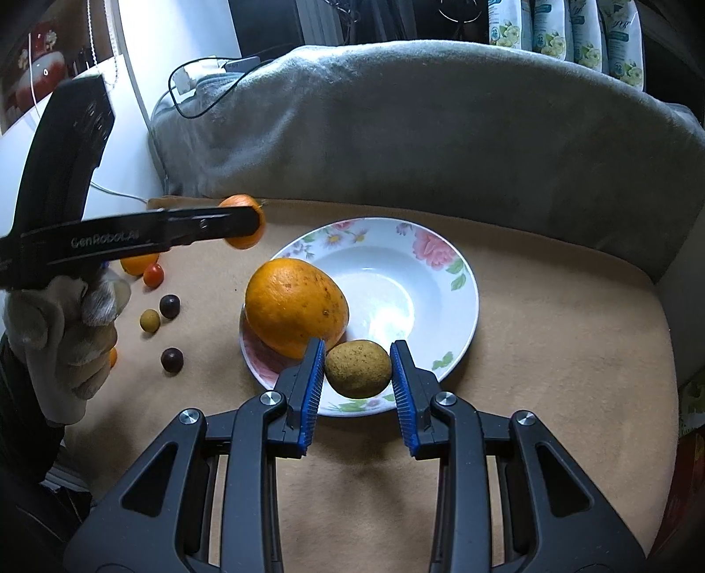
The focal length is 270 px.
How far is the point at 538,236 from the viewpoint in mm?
225

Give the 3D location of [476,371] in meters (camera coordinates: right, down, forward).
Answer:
(0.085, 0.064, 0.168)

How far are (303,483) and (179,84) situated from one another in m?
0.538

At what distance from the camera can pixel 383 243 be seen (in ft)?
0.806

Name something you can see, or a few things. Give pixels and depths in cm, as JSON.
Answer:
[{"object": "brownish-yellow round fruit", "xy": [358, 368], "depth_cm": 10.4}, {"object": "small yellow fruit", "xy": [149, 319], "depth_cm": 23.5}, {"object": "large orange", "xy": [295, 303], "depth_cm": 15.7}, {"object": "cherry tomato", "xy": [153, 273], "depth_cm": 29.2}, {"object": "grey blanket", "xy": [419, 132], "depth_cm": 21.1}]

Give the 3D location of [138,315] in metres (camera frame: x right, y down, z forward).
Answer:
(-0.278, 0.046, 0.266)

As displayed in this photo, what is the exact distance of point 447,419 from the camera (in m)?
0.071

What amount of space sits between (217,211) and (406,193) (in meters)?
0.189

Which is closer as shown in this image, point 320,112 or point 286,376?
point 286,376

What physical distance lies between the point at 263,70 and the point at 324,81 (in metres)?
0.103

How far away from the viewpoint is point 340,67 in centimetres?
19.1

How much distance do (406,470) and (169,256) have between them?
0.403 meters

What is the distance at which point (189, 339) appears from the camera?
0.229m

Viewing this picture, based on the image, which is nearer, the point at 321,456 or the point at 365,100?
the point at 321,456

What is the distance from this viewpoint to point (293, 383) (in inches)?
3.55

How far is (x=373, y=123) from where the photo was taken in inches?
8.63

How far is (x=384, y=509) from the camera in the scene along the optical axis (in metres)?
0.115

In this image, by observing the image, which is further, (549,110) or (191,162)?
(191,162)
